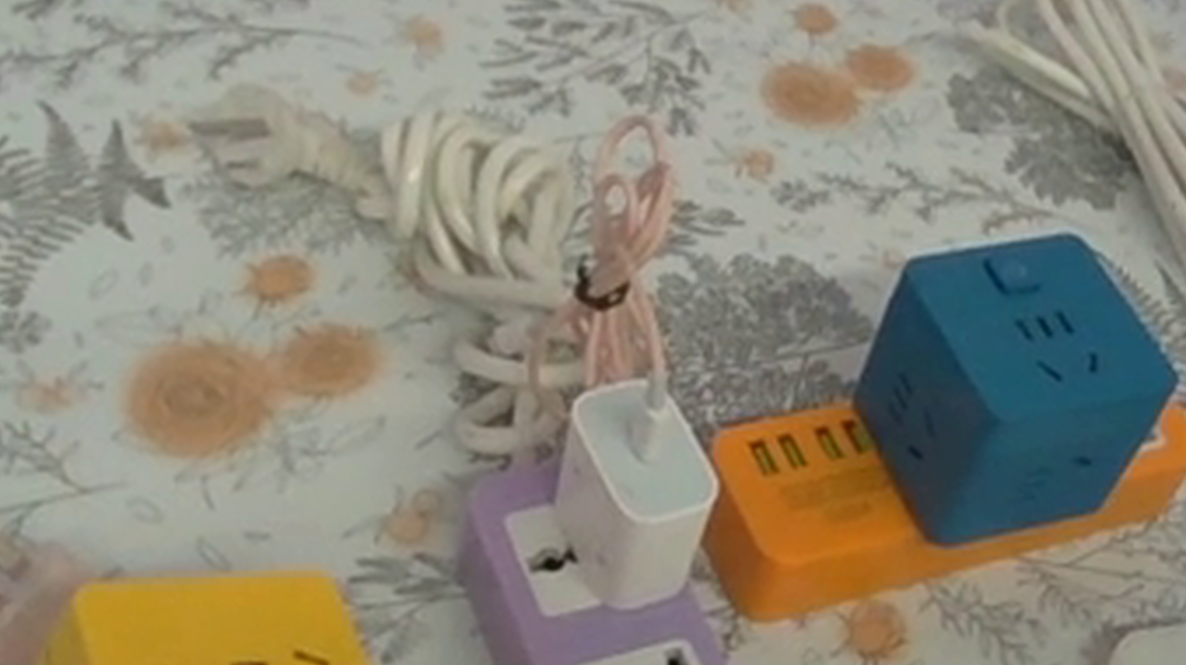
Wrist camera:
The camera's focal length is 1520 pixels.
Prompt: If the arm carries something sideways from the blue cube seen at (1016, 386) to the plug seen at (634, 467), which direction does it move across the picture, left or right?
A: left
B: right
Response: A

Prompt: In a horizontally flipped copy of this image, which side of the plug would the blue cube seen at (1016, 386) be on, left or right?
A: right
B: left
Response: B

